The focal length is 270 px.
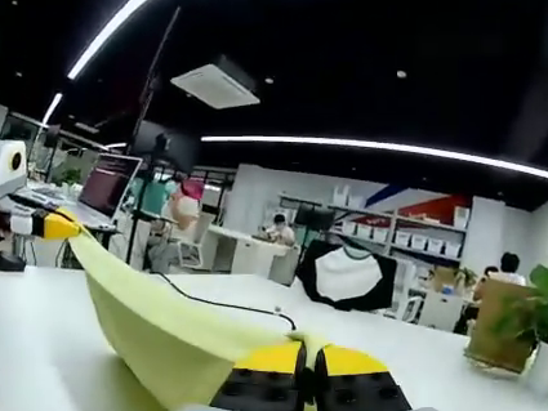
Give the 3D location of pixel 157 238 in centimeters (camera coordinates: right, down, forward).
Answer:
(-108.2, 29.3, 234.9)

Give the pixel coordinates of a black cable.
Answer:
(225, 305)

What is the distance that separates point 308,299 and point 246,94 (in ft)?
9.302

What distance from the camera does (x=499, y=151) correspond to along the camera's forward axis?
8.475 ft

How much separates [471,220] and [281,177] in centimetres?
423.6

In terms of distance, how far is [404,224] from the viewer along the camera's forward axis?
4688 millimetres

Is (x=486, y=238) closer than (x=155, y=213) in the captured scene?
No

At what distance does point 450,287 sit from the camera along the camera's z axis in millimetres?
2311

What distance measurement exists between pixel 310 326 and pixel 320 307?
0.891 feet

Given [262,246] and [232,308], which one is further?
[262,246]

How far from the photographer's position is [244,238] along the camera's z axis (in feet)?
12.604

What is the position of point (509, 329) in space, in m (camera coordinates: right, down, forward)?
(0.553, 0.294, 0.413)

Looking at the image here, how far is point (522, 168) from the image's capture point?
8.129ft

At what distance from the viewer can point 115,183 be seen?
33.45 inches

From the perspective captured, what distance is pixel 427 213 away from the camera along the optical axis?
453.6 centimetres

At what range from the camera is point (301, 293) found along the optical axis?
1.162 metres

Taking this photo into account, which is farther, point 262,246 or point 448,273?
point 262,246

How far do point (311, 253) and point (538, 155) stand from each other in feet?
10.940
